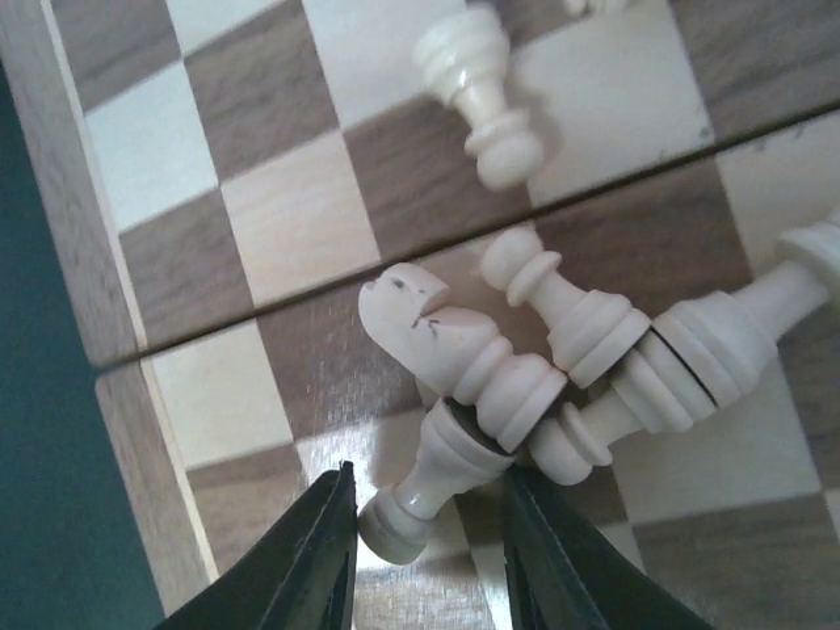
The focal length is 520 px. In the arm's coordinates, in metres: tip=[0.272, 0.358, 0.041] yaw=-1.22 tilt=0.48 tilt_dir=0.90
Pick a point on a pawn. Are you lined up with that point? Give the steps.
Pawn: at (460, 460)
Spot straight below the gripper: (429, 495)
Error right in the image ≈ 0.007 m
Error up in the image ≈ 0.010 m
Image right, in the arm's axes = (cos(yaw), sin(yaw)) = (cos(-1.22), sin(-1.22)) = (0.344, -0.939)
Image up, in the arm's axes = (-sin(yaw), cos(yaw)) = (0.939, 0.344)
Move = error right * image right + error up * image up = 0.007 * (0.344, -0.939) + 0.010 * (0.939, 0.344) = (0.012, -0.003) m
Goal = tip + move = (0.272, 0.358) + (0.012, -0.003) = (0.284, 0.355) m
Distance to move = sqrt(0.012^2 + (-0.003)^2) = 0.012 m
Lined up (within 0.02 m)? 0.012 < 0.02, so yes
